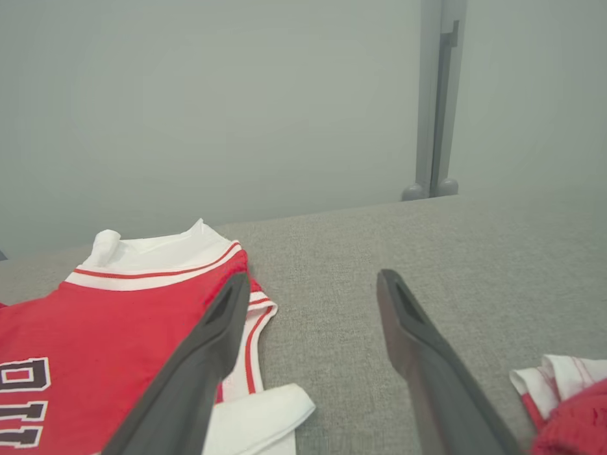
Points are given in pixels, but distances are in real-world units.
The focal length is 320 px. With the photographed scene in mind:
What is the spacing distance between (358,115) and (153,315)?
0.434 meters

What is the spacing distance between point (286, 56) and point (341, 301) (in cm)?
40.0

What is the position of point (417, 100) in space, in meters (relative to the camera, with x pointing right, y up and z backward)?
(0.186, 0.207, -0.516)

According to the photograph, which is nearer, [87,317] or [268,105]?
[87,317]

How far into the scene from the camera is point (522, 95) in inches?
20.10

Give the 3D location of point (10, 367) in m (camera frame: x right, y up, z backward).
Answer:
(-0.189, -0.090, -0.200)

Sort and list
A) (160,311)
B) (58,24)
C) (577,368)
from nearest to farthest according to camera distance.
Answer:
1. (577,368)
2. (160,311)
3. (58,24)

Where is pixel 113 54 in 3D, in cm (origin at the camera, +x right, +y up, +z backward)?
(-28.0, 25.5, -46.1)

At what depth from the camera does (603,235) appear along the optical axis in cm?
24.9

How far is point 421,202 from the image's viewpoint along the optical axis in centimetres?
33.8

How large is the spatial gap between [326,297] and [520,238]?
17.3 cm

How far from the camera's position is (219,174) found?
1.900ft

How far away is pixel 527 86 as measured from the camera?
0.503 metres

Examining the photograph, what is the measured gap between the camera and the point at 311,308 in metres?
0.225

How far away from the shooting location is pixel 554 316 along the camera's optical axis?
0.192 metres

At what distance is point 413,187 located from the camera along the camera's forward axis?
604 millimetres

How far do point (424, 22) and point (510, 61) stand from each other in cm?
15.5

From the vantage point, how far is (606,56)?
47.7 cm

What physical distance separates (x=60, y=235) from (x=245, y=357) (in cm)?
64.6

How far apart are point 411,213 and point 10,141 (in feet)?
2.144

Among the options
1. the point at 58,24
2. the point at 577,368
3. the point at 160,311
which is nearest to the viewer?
the point at 577,368

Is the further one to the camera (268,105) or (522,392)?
(268,105)
